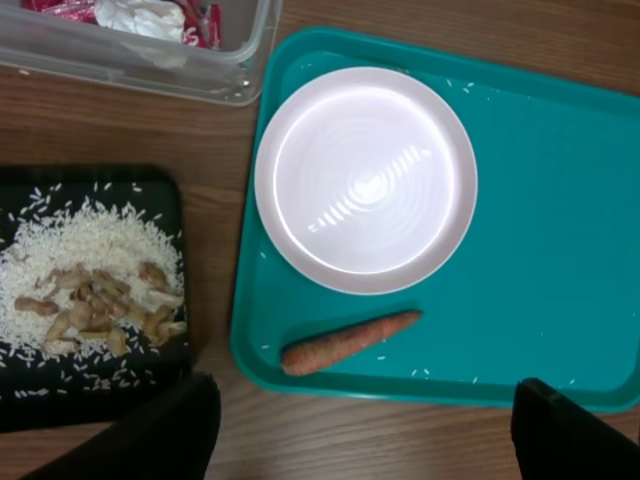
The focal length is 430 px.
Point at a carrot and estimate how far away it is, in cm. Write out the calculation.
Location: (315, 354)
Edges: (281, 365), (411, 324)
Span in pixels = √((411 − 281)² + (365 − 324)²) = 136 px
Physical span ≈ 11.6 cm
Depth = focal length × physical span ÷ span in pixels = 430 × 11.6 ÷ 136 = 36.7 cm
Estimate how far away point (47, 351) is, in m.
0.333
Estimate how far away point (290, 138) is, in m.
0.352
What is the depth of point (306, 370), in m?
0.356
